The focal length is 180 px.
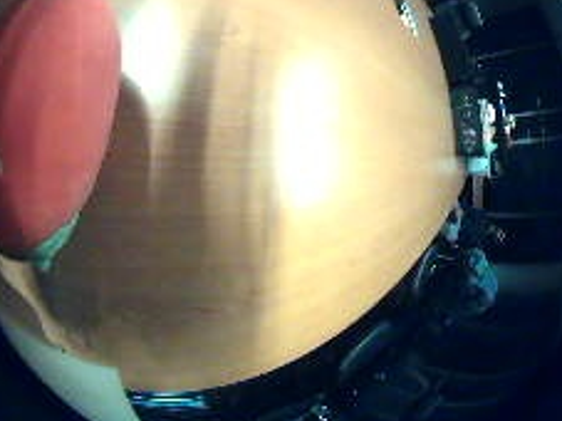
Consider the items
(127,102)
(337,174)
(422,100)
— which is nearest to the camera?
(127,102)

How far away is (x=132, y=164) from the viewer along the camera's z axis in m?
0.09

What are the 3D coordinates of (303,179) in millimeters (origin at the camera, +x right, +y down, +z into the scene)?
(20, -26, 162)

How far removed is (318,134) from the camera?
0.16 m

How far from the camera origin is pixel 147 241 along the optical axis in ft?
0.35

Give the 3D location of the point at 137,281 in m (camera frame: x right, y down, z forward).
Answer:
(-0.096, 0.057, 0.110)

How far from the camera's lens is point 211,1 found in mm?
75

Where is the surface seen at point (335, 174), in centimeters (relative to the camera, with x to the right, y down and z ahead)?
(5.6, -3.4, 18.3)

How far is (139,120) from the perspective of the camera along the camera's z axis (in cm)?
8.6

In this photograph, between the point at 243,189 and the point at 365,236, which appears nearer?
the point at 243,189

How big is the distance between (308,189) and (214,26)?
0.522 ft

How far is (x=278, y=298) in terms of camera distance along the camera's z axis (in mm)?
179

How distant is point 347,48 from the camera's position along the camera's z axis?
0.517 feet

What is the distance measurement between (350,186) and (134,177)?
0.20m

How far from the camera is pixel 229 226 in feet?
0.44

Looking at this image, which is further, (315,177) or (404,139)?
(404,139)

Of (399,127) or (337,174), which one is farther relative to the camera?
(399,127)

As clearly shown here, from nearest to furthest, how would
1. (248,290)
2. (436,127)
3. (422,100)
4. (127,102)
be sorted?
(127,102), (248,290), (422,100), (436,127)

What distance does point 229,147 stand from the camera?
120 mm

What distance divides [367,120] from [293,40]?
0.13 m

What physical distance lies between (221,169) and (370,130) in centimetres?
19.0

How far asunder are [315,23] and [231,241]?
0.23m

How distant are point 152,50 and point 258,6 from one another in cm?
10.4
